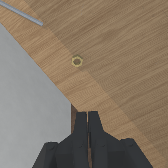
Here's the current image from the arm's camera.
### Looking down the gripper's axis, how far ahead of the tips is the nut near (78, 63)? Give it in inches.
Roughly 5.4 inches.

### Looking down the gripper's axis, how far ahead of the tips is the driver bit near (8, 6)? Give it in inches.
Roughly 5.3 inches.

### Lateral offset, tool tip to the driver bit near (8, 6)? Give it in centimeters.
About 9.1 centimeters to the left.

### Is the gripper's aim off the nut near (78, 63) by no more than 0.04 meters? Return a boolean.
True

